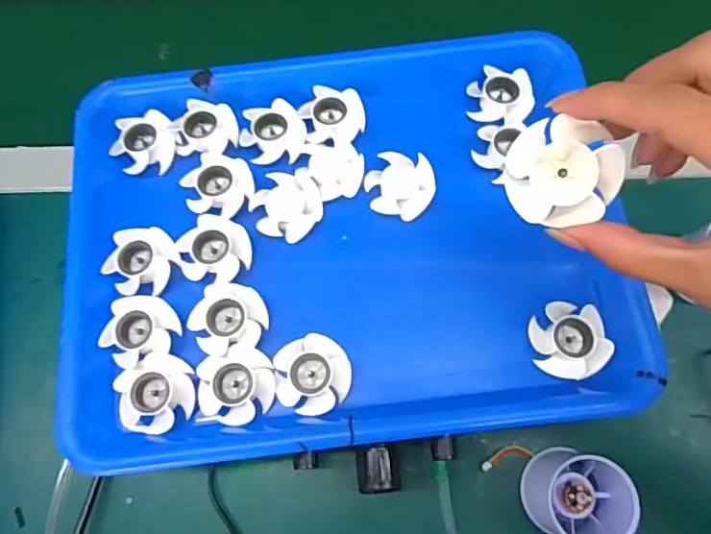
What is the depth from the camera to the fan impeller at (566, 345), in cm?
31.3
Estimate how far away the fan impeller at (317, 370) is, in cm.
31.2
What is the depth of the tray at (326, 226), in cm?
33.7
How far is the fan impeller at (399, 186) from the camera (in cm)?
35.0
